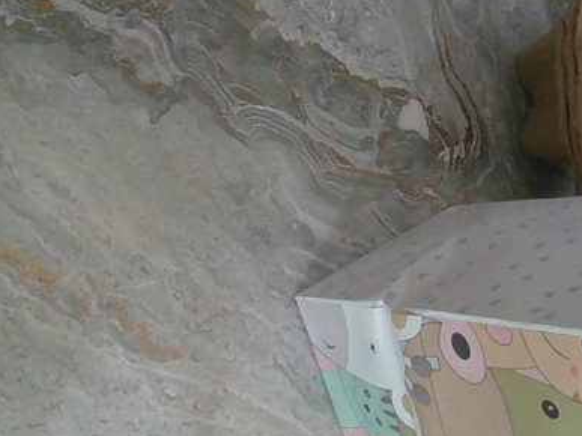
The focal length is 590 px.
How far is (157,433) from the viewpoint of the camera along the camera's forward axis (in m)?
0.217

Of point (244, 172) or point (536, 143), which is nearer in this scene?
point (244, 172)

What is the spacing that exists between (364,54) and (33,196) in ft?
0.529

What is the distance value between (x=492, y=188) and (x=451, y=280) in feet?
0.479

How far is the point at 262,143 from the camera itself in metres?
0.249

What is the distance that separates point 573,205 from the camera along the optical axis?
0.223 m

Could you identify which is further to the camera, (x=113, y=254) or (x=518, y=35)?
(x=518, y=35)

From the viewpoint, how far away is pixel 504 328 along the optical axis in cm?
16.2

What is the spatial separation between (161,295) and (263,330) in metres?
0.048

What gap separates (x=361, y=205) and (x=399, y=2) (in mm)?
102

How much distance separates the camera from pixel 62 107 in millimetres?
206

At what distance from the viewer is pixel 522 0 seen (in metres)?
0.350

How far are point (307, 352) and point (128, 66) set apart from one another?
0.137 m

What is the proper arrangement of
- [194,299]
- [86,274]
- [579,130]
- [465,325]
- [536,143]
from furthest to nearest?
[536,143]
[579,130]
[194,299]
[86,274]
[465,325]

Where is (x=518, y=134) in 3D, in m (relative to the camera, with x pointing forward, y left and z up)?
(0.343, -0.130, 0.047)

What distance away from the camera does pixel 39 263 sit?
198 millimetres

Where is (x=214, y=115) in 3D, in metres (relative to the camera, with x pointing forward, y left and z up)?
(0.237, 0.030, 0.040)

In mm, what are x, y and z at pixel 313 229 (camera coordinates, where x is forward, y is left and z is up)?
(261, -10, -5)

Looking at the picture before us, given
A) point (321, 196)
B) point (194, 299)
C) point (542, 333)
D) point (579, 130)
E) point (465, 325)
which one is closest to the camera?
point (542, 333)

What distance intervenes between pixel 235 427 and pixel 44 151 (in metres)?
0.128

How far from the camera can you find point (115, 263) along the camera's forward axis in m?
0.212

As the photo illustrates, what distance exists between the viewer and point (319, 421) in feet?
0.847

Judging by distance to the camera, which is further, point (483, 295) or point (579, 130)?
point (579, 130)
